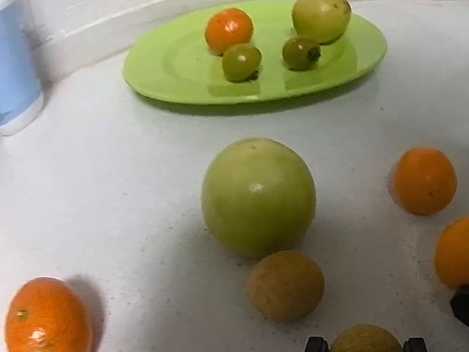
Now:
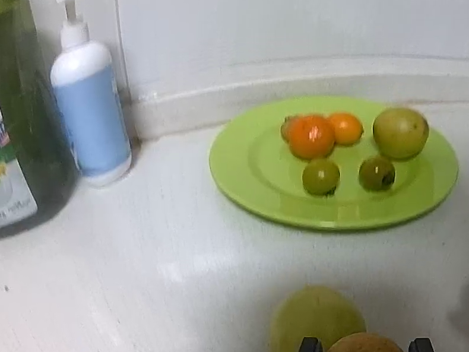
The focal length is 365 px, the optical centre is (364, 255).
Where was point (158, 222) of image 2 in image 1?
[74, 144]
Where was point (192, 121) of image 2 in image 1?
[102, 50]
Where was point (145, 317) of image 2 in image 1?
[68, 237]
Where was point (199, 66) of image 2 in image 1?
out of view
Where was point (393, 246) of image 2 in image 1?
[328, 116]
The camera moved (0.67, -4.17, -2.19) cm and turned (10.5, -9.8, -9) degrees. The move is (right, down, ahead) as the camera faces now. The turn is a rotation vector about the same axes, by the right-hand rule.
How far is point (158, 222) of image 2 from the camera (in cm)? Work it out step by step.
Same point in image 1: (74, 144)
Lens distortion: too large to triangulate
Depth by eye: about 25.2 cm
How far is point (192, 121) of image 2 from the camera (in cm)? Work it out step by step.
Same point in image 1: (102, 50)
Lens distortion: too large to triangulate
Depth by eye: about 34.9 cm
